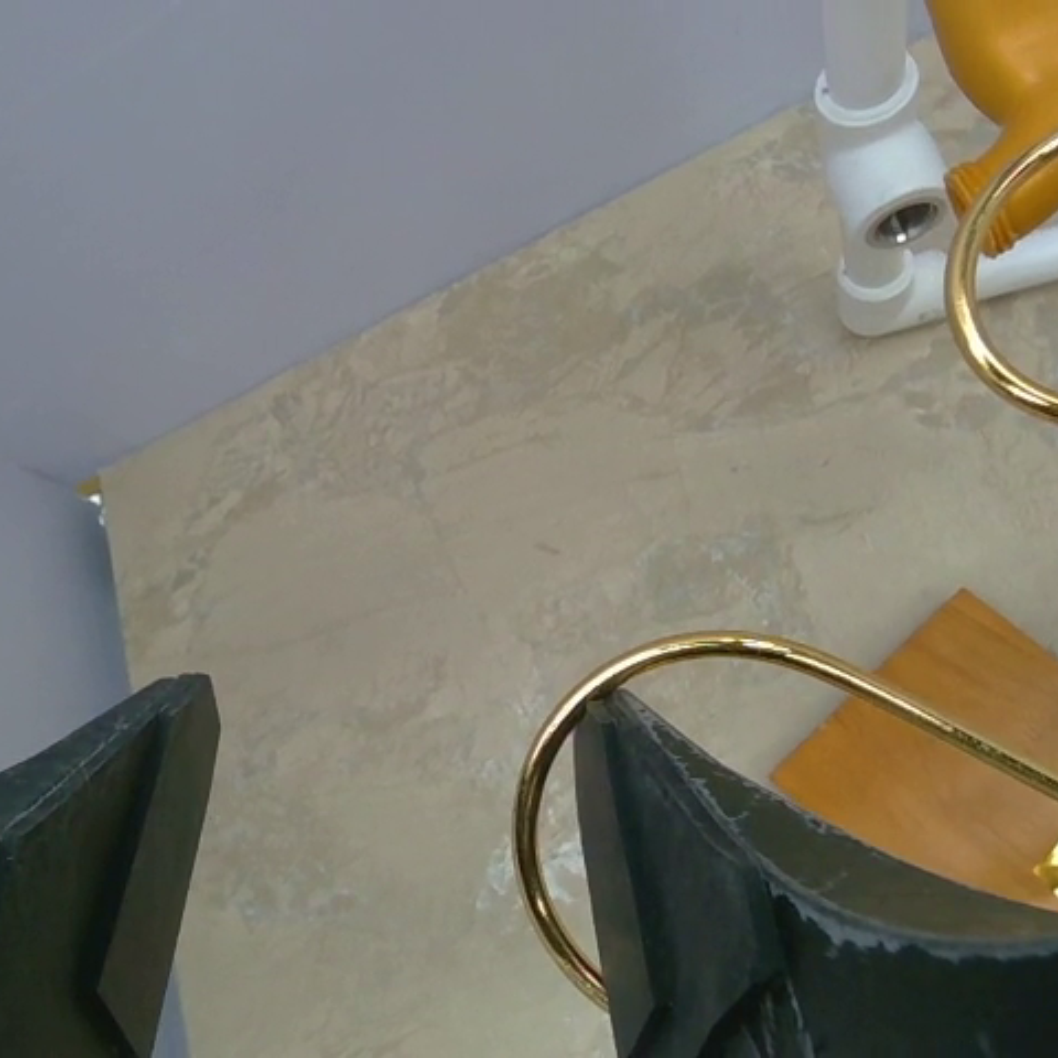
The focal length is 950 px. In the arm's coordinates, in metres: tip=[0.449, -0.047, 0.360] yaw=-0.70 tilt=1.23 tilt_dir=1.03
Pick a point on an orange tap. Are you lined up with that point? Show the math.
Orange tap: at (1045, 56)
Going straight down, the gripper lands at: (714, 818)
Offset right in the picture ~ 0.118 m
Offset up in the picture ~ 0.123 m
Picture right, in the arm's axes = (cos(yaw), sin(yaw)) = (cos(-0.70), sin(-0.70)) = (0.765, -0.644)
Picture up, in the arm's axes = (-sin(yaw), cos(yaw)) = (0.644, 0.765)
Move = offset right * picture right + offset up * picture up = 0.118 * (0.765, -0.644) + 0.123 * (0.644, 0.765) = (0.169, 0.018) m
Goal = tip + move = (0.449, -0.047) + (0.169, 0.018) = (0.618, -0.029) m
Distance to move = sqrt(0.169**2 + 0.018**2) = 0.170 m
Lined up (within 0.02 m)? 0.170 >= 0.02, so no
